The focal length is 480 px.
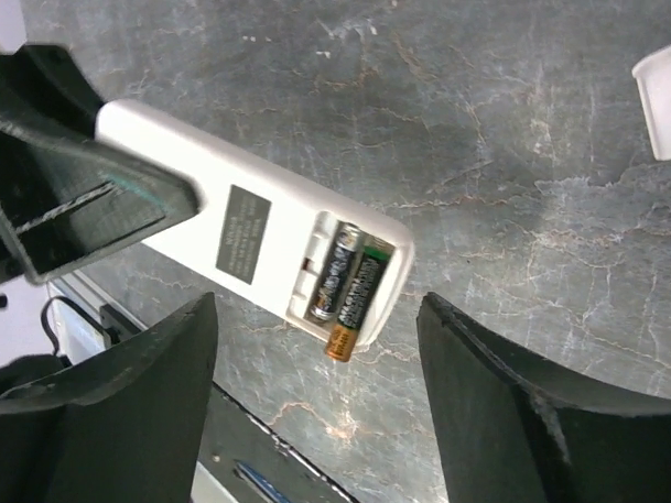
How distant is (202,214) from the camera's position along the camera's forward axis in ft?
0.583

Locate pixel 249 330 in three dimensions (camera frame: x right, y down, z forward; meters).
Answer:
(-0.067, 0.062, 0.369)

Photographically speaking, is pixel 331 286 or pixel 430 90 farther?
pixel 430 90

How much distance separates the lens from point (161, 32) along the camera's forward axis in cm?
34.3

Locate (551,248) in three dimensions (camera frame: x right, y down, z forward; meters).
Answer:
(0.089, -0.001, 0.199)

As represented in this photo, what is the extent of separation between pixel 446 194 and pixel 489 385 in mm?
151

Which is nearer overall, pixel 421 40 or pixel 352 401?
pixel 421 40

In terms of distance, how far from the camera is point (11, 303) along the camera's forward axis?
2.240 ft

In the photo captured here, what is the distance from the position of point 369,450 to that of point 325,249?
19.8 cm

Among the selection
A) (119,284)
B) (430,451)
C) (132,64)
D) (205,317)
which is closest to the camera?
(205,317)

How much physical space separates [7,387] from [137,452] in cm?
41.9

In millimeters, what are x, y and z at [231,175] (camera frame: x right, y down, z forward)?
(-37, -27, 167)

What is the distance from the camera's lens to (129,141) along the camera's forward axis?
0.178 metres

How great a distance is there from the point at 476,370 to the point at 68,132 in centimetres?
17.2

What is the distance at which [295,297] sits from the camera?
0.584ft

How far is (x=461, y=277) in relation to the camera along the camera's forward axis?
0.231m

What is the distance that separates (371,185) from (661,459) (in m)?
0.212

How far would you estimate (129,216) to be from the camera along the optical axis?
18.2cm

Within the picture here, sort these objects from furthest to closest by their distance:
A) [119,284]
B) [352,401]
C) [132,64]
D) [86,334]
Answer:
[86,334]
[119,284]
[132,64]
[352,401]

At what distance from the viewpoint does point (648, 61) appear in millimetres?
155

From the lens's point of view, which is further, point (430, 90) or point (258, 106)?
point (258, 106)

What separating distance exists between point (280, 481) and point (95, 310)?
1.114ft

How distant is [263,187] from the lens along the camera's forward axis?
0.164m
